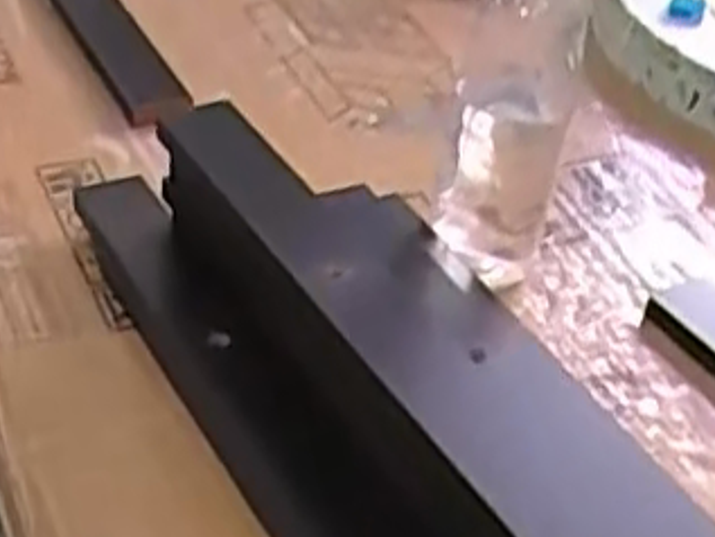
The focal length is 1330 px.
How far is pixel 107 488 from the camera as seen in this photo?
491 millimetres

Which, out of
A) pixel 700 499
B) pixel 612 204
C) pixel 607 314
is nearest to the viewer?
pixel 700 499

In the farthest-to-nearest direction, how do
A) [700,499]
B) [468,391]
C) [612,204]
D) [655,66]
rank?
[655,66] → [612,204] → [700,499] → [468,391]

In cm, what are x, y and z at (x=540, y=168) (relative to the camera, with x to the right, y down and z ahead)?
(8.0, -4.4, 58.5)

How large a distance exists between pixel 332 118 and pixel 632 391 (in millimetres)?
222

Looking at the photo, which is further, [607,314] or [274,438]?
[607,314]

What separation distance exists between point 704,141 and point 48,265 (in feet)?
1.220

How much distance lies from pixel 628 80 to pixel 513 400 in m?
0.312

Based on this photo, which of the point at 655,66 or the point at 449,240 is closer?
the point at 449,240

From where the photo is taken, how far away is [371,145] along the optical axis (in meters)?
0.706

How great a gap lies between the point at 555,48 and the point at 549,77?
0.013 metres

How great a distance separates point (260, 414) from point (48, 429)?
0.084 metres

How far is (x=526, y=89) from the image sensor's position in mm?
591

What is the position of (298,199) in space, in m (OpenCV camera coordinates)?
(-0.025, -0.030, 0.577)

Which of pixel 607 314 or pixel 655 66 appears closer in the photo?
pixel 607 314

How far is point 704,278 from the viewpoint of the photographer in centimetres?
63.9

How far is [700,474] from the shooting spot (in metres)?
0.557

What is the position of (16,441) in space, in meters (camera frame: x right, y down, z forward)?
(-0.129, 0.065, 0.503)

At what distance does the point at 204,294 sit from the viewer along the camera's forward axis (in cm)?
56.0

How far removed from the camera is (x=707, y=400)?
585 mm

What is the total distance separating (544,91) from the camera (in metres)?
0.596

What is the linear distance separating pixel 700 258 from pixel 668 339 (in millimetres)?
58

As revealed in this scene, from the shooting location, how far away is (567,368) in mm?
587
